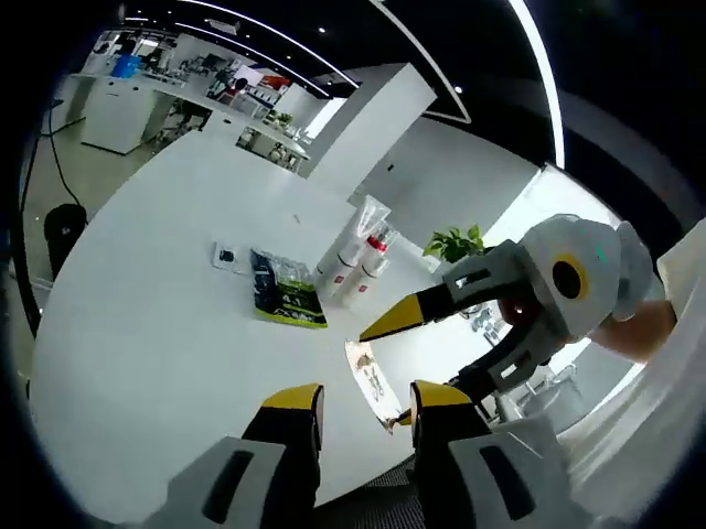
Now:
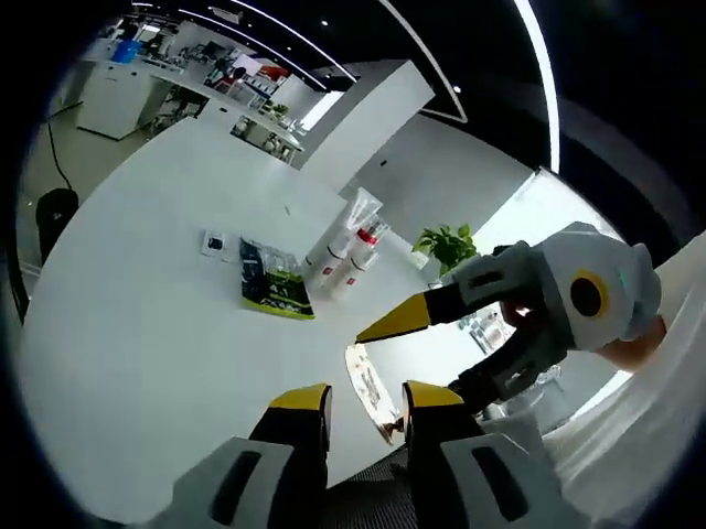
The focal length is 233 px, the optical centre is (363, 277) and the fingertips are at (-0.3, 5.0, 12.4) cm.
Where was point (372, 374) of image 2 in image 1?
[377, 372]
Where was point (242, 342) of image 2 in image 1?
[255, 352]
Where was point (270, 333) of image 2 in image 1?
[283, 342]
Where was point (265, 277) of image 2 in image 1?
[277, 287]
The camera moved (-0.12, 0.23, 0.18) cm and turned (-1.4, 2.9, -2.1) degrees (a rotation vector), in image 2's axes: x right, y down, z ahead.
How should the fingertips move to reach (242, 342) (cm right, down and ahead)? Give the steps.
In image 1: (255, 352)
Lens distortion: too large to triangulate
Depth by eye ≈ 22.4 cm
Right of the camera ≈ -13.3 cm
Down from the camera ≈ 7.0 cm
Offset = (right, down, depth) - fingertips = (-13.3, 7.0, 22.4) - (-0.3, 5.0, 12.4) = (-13.0, 2.0, 10.0) cm
Would closing now pinch that exact spot? no
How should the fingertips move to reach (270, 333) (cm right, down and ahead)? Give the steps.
In image 1: (283, 342)
Lens distortion: small
Without the rotation = (283, 342) rotated by (1.4, -2.9, 2.1) degrees = (268, 334)
Disparity in x = 268 - 270 = -2 px, too small to triangulate
Depth by eye ≈ 26.4 cm
Right of the camera ≈ -11.4 cm
Down from the camera ≈ 6.8 cm
Offset = (right, down, depth) - fingertips = (-11.4, 6.8, 26.4) - (-0.3, 5.0, 12.4) = (-11.1, 1.8, 14.0) cm
Would closing now pinch that exact spot? no
